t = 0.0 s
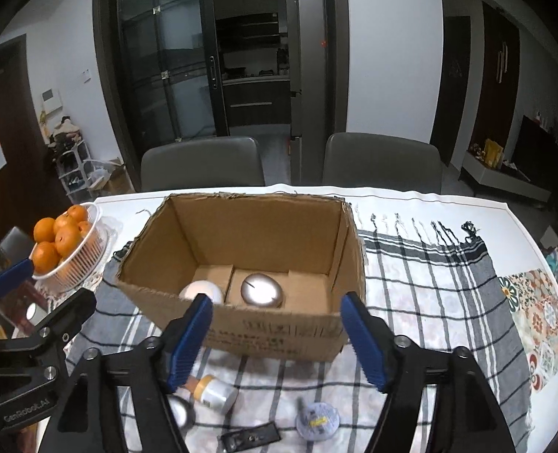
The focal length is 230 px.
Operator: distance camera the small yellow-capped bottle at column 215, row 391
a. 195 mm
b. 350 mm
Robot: a
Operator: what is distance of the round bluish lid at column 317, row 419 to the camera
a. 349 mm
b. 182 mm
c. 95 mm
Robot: b
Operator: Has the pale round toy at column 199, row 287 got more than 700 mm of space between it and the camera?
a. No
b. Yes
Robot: a
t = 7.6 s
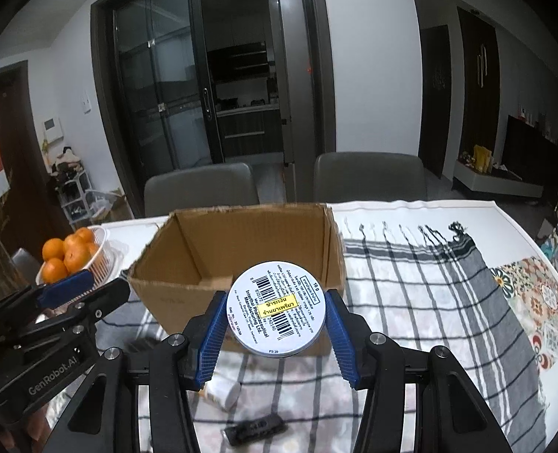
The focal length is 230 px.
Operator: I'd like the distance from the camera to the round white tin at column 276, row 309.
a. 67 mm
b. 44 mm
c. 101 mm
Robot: c
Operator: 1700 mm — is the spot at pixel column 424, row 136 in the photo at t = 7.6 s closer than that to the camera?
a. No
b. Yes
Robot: a
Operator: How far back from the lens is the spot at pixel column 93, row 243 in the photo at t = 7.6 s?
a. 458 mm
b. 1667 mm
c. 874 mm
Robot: a
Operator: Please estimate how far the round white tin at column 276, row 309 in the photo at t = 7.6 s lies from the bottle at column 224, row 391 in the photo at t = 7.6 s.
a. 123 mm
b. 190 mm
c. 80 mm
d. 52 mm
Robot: b
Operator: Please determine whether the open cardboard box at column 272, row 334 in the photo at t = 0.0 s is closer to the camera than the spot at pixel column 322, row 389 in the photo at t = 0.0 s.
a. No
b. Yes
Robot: b
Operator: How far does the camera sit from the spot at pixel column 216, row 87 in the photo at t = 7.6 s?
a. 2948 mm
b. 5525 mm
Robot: a
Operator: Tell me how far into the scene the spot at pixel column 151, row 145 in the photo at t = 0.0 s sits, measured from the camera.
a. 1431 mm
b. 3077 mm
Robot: a
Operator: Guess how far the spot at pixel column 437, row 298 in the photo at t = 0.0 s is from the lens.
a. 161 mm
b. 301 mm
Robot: b
